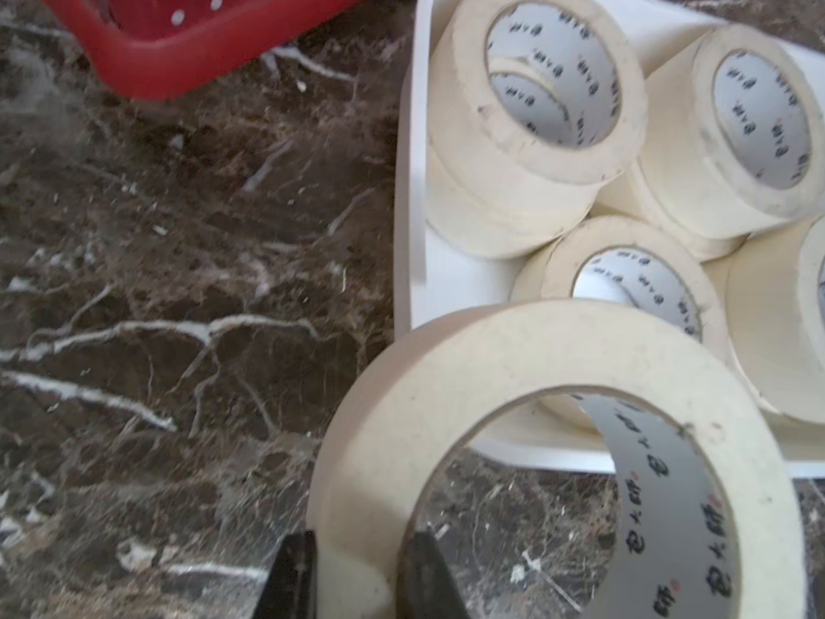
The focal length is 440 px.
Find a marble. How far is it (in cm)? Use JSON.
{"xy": [65, 325], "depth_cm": 21.6}
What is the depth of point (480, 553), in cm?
24.3
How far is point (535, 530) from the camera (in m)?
0.25
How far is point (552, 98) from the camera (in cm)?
27.2
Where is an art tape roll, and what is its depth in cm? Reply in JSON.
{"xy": [745, 75], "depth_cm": 27.3}
